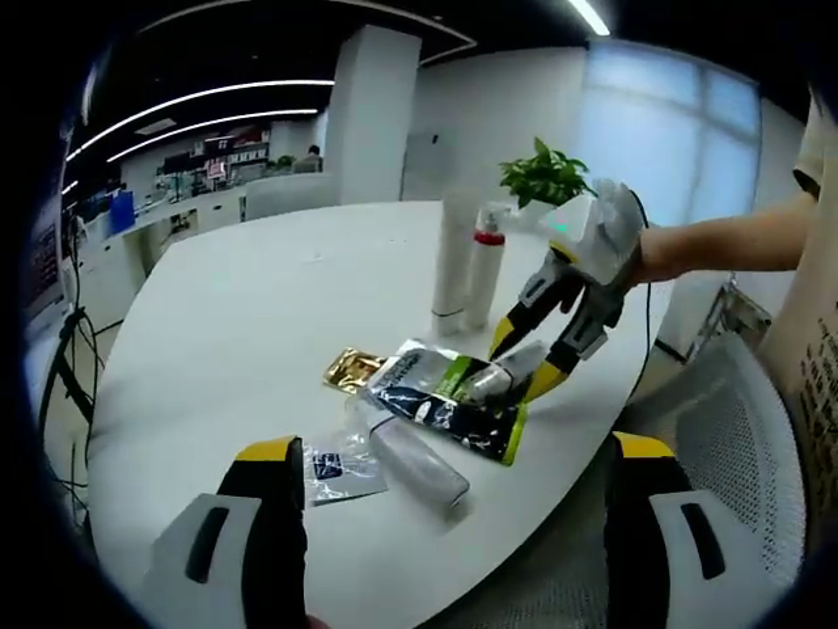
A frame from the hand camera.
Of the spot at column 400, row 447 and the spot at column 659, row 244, the spot at column 400, row 447 is lower.
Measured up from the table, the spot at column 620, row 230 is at 192mm.
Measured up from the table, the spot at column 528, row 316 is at 82mm.
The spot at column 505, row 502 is 0mm above the table.
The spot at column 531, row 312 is 86mm above the table.
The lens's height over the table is 210mm.
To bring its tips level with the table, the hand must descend 100mm.
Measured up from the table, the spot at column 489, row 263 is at 93mm.
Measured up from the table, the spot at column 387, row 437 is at 27mm.
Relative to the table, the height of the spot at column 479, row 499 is 0mm.
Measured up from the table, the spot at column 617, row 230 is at 191mm.
